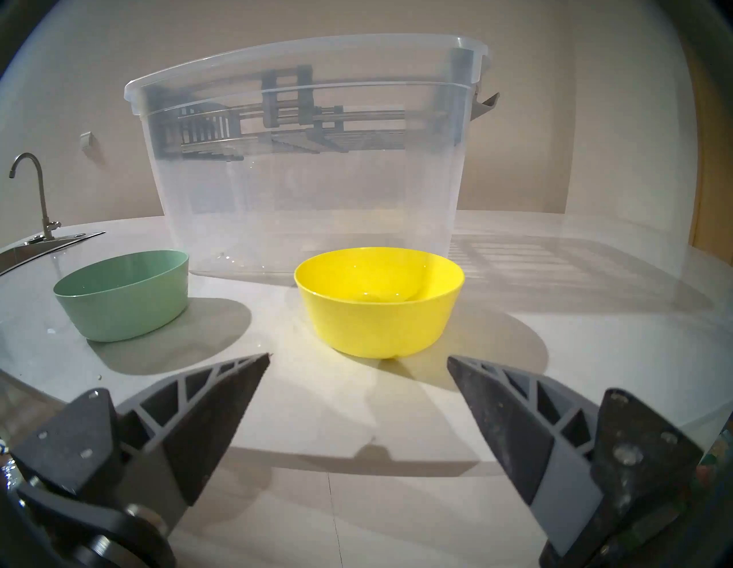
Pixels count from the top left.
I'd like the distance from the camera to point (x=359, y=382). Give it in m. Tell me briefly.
From the lens, point (x=359, y=382) is about 0.159 meters away.
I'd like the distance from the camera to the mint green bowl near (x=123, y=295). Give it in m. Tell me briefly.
From the lens, the mint green bowl near (x=123, y=295) is about 0.175 meters away.
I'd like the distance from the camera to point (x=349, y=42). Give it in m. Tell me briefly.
From the lens, point (x=349, y=42) is about 0.212 meters away.
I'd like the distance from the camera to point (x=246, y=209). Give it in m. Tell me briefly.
From the lens, point (x=246, y=209) is about 0.299 meters away.
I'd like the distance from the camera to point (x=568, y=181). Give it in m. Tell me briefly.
From the lens, point (x=568, y=181) is about 1.095 meters away.
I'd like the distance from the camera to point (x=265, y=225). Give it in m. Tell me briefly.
From the lens, point (x=265, y=225) is about 0.304 meters away.
